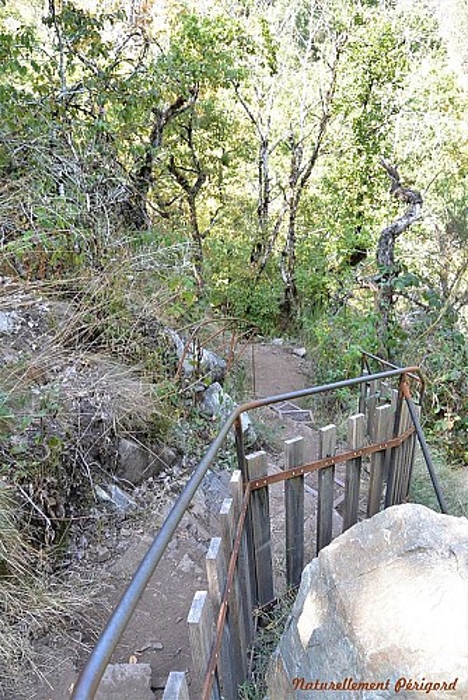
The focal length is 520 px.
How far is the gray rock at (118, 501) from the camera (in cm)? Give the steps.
Endpoints: (95, 484), (134, 510)
Actual size: about 23.9 cm
Size in pixels = sqrt((134 - 95)^2 + (510 - 484)^2) = 47 px
Depth = focal length * actual size / size in pixels = 520 * 23.9 / 47 = 264.4 cm
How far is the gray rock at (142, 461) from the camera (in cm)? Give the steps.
Endpoints: (116, 459), (175, 459)
Actual size: about 32.8 cm
Size in pixels = 175 - 116 = 59 px
Depth = focal length * actual size / size in pixels = 520 * 32.8 / 59 = 289.1 cm
